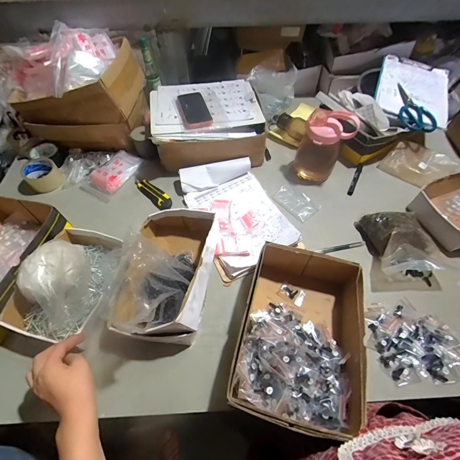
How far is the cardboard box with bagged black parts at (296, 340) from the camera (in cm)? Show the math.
Edge pixels: (296, 248), (296, 431)
Physical span parallel to the image plane ≈ 36.0 cm
Apparent span = 431 - 248 = 183 px
Focal length ≈ 260 px
Depth = focal length · physical span / apparent span = 260 · 36.0 / 183 = 51.1 cm
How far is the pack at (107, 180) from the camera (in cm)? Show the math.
Edge pixels: (132, 154), (92, 195)
Physical span parallel to the image plane ≈ 17.4 cm
Apparent span = √((132 - 92)² + (195 - 154)²) = 57 px
Depth = focal length · physical span / apparent span = 260 · 17.4 / 57 = 79.4 cm
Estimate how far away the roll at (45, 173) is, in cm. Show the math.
Edge pixels: (30, 160), (54, 190)
Physical span parallel to the image plane ≈ 11.3 cm
Apparent span = √((54 - 30)² + (190 - 160)²) = 38 px
Depth = focal length · physical span / apparent span = 260 · 11.3 / 38 = 77.3 cm
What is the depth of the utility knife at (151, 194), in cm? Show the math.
Edge pixels: (137, 179), (168, 209)
Physical span parallel to the image plane ≈ 12.6 cm
Apparent span = √((168 - 137)² + (209 - 179)²) = 43 px
Depth = focal length · physical span / apparent span = 260 · 12.6 / 43 = 76.2 cm
